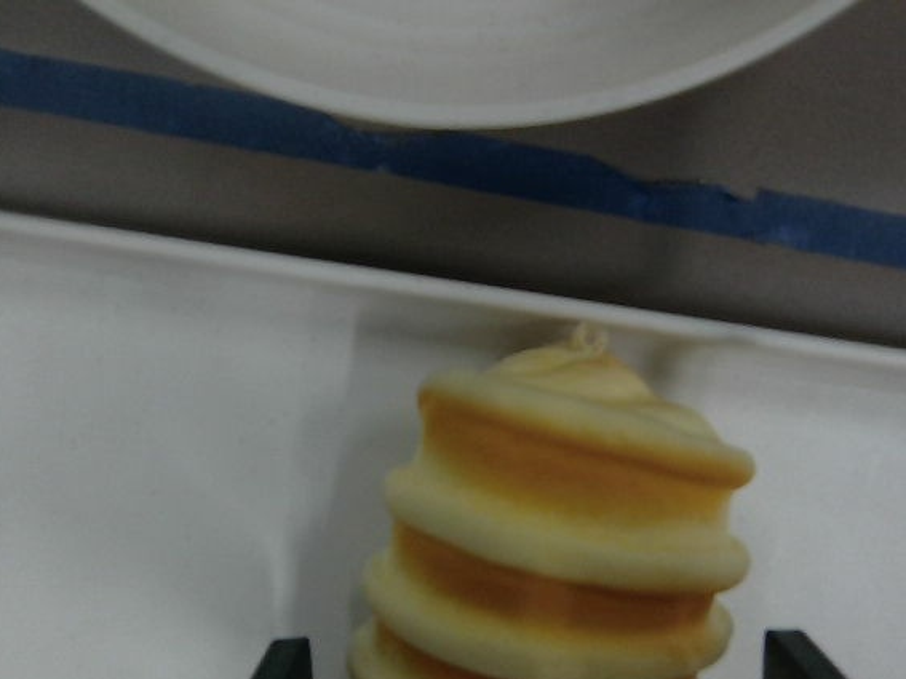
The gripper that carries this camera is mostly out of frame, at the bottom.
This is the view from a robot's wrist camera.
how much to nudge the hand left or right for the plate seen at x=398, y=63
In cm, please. left 2.5 centimeters
